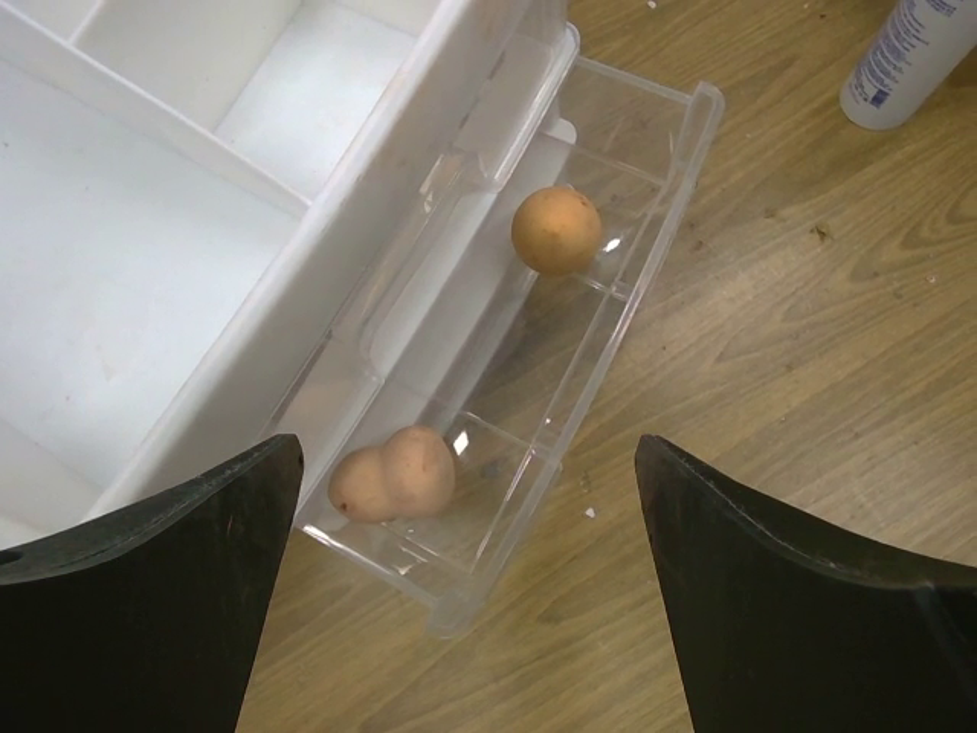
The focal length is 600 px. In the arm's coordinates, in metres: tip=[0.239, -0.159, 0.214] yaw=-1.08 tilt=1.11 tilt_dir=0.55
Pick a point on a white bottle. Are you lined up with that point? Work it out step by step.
White bottle: at (927, 37)
Spot straight below the gripper: (523, 487)
Offset right in the image ≈ 0.207 m
Offset up in the image ≈ 0.209 m
Image right, in the arm's axes = (cos(yaw), sin(yaw)) = (cos(-1.08), sin(-1.08)) = (0.471, -0.882)
Image up, in the arm's axes = (-sin(yaw), cos(yaw)) = (0.882, 0.471)
Move = offset right * image right + offset up * image up = 0.207 * (0.471, -0.882) + 0.209 * (0.882, 0.471) = (0.282, -0.084) m
New position = tip + move = (0.239, -0.159) + (0.282, -0.084) = (0.521, -0.243) m
Distance to move = sqrt(0.282^2 + (-0.084)^2) = 0.294 m
Lined up (within 0.02 m)? 0.294 >= 0.02, so no
